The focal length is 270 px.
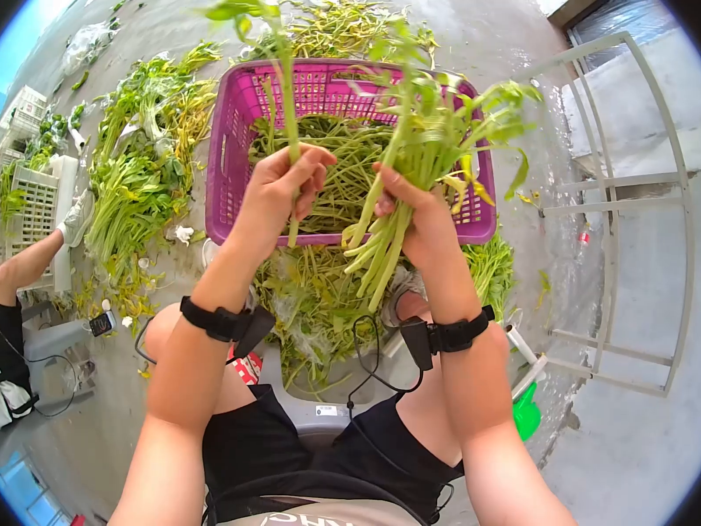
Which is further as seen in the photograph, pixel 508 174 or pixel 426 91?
pixel 508 174

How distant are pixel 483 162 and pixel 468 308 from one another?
0.416 meters

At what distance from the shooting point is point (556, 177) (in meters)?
1.005

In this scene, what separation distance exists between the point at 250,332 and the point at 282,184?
0.176 m

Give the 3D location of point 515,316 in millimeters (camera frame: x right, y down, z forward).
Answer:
(708, 226, 983)

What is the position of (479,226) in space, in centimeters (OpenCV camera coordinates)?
(30.7, -8.8, 58.6)

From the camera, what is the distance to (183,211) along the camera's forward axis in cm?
80.9

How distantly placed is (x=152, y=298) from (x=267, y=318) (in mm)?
822

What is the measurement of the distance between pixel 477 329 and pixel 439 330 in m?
0.047

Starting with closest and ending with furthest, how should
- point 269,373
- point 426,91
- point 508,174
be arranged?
point 426,91 < point 269,373 < point 508,174

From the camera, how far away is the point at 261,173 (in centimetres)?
25.9

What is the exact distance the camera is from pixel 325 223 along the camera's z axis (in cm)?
78.3

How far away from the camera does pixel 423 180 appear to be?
29.4 cm

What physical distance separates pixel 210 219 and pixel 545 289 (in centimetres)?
132.2

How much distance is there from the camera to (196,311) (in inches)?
9.82

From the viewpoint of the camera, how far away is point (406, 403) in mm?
385

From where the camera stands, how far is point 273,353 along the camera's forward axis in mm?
774

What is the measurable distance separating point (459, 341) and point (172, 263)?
0.934 metres

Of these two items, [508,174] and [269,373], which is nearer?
[269,373]

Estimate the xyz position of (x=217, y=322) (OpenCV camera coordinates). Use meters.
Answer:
(-0.141, 0.063, 0.257)

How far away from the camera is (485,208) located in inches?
22.23

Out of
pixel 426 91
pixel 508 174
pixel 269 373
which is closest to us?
pixel 426 91
